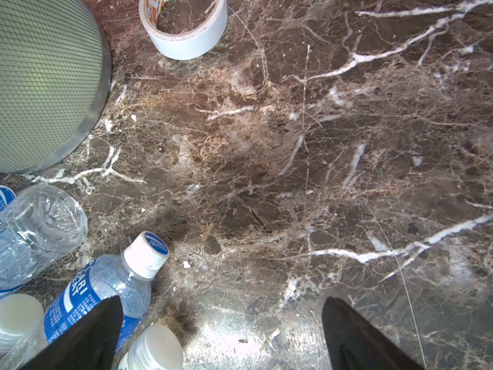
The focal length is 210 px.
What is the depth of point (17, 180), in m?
0.24
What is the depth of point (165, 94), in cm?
22.6
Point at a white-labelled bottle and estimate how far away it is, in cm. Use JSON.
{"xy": [156, 352], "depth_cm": 15.5}
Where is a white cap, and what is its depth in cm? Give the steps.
Location: (146, 255)
Edge pixels: (132, 242), (160, 267)
Size in pixels = √((160 - 132)² + (267 - 242)²) = 38 px
Real size ≈ 2.9 cm
Distance from the camera = focal length × real size / size in pixels = 210 × 2.9 / 38 = 16.0 cm
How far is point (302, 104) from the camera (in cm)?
20.2
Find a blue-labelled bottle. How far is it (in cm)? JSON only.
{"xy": [10, 245], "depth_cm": 16.4}
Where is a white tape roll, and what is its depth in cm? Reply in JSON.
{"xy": [183, 47], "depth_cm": 21.2}
